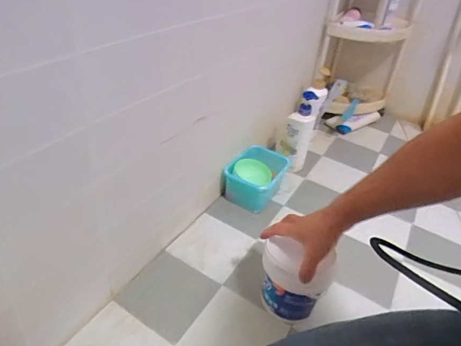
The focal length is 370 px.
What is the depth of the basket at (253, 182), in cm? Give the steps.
Opposite edges: (267, 148), (238, 206)
Real size: about 17.4 cm
Size in pixels = sqrt((267 - 238)^2 + (206 - 148)^2) = 65 px
Distance from the camera = focal length * real size / size in pixels = 370 * 17.4 / 65 = 99.0 cm
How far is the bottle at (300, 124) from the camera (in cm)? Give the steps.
Opposite edges: (321, 87), (292, 171)
Real size: about 25.4 cm
Size in pixels = sqrt((321 - 292)^2 + (171 - 87)^2) = 89 px
Distance from the camera = focal length * real size / size in pixels = 370 * 25.4 / 89 = 105.6 cm
